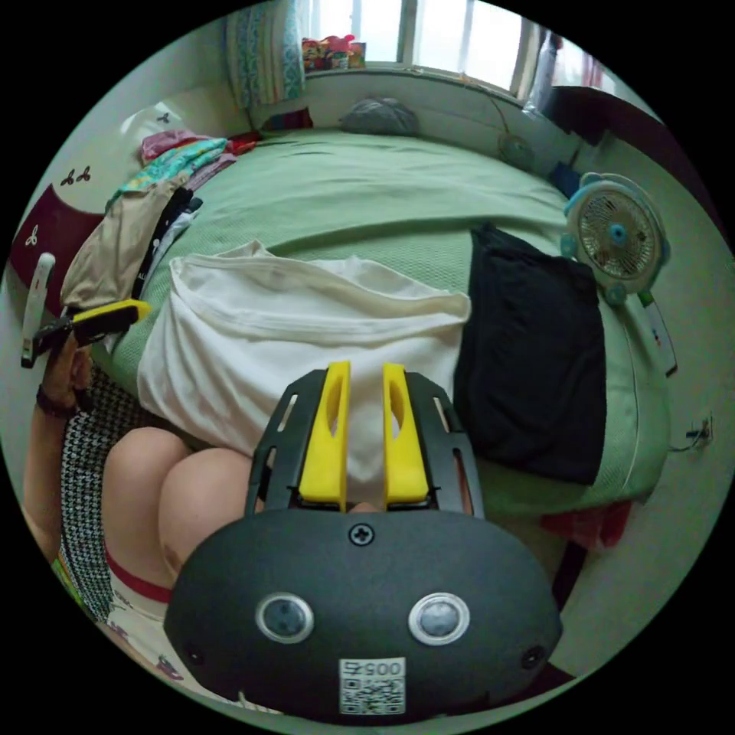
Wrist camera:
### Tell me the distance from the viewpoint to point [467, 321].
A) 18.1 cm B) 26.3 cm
B

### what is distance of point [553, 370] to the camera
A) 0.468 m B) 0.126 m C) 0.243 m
C

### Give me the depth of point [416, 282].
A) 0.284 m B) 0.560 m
A

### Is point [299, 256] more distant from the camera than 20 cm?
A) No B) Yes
B

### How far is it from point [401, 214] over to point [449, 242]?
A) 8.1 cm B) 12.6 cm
B

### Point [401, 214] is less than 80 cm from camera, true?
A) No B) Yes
B

